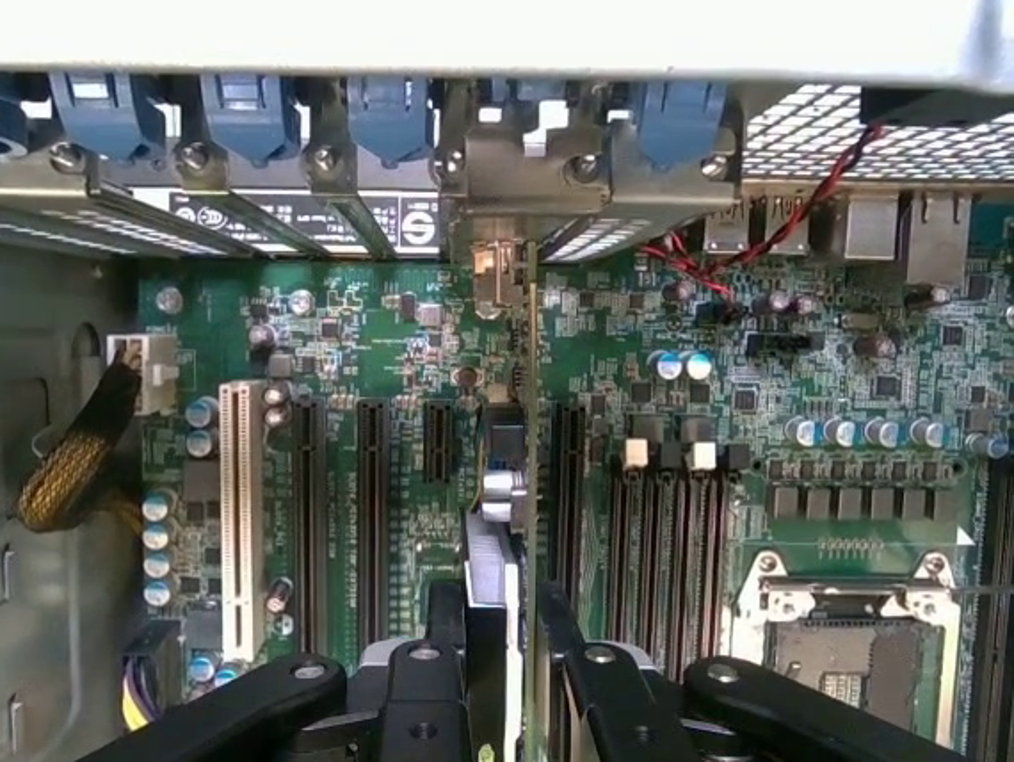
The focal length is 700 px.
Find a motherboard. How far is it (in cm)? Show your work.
Location: (767, 469)
Opposite edges: (147, 489), (997, 476)
Size in pixels = √((997 − 147)² + (489 − 476)²) = 850 px
True size ≈ 27.5 cm
Distance from the camera = focal length × true size / size in pixels = 700 × 27.5 / 850 = 22.6 cm
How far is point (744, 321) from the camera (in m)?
0.218
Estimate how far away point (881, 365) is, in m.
0.222
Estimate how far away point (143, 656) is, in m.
0.206
